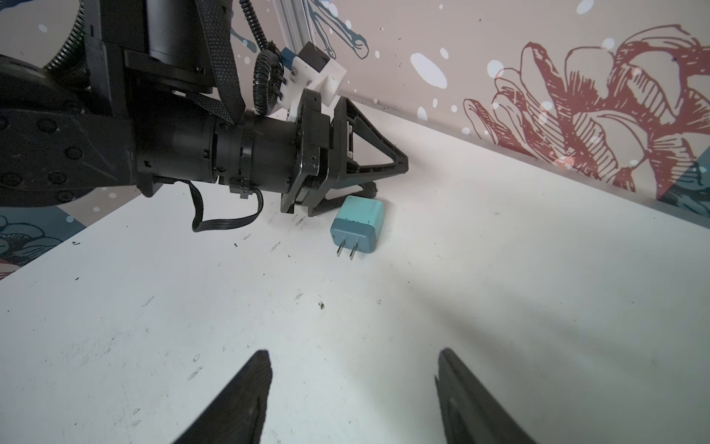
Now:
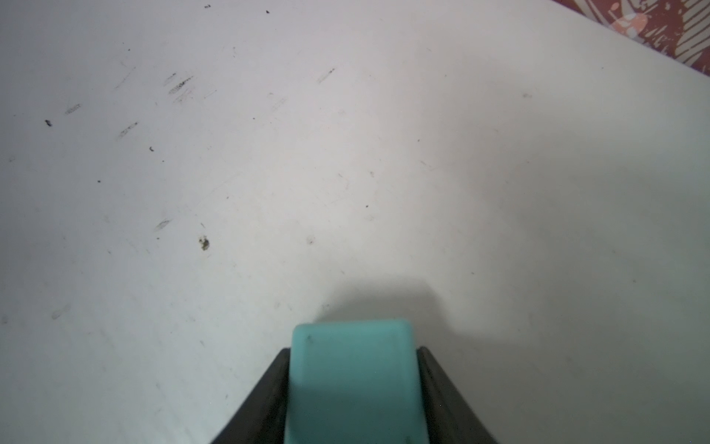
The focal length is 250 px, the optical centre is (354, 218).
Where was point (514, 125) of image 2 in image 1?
[491, 231]
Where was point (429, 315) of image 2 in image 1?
[450, 342]
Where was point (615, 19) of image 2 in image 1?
[554, 159]
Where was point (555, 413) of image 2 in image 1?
[532, 399]
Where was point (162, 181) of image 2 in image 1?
[296, 272]
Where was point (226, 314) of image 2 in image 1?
[336, 343]
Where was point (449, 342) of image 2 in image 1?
[463, 358]
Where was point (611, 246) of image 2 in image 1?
[558, 300]
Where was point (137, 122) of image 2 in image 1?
[279, 242]
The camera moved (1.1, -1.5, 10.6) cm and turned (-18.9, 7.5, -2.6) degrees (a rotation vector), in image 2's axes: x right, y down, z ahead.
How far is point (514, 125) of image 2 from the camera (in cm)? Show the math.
Match in image 1: (491, 231)
Lens distortion: small
Corrected for the turn = (491, 231) rotated by (18.9, -7.5, 2.6) degrees = (456, 154)
Disparity in x = 456 - 514 = -58 px
Pixels from centre = 456 - 354 = 102 px
Depth = (focal length * move right - pixels from centre * move ahead) / disparity = (250 * 1.1 - 102 * 10.6) / (-58) = (275 - 1081.2) / (-58) = -806.2 / (-58) = 13.9 cm
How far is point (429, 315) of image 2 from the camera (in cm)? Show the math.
Match in image 1: (450, 342)
Lens distortion: small, but non-square pixels can throw off triangulation
Depth ≈ 10.5 cm
